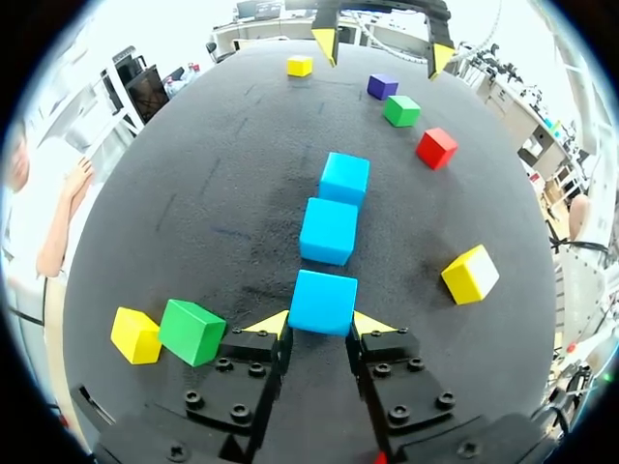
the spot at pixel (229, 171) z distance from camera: 6.6 inches
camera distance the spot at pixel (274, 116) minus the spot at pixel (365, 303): 3.0 inches
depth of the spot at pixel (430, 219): 6.2 inches
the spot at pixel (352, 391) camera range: 4.1 inches
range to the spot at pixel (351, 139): 7.5 inches
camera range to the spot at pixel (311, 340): 4.6 inches
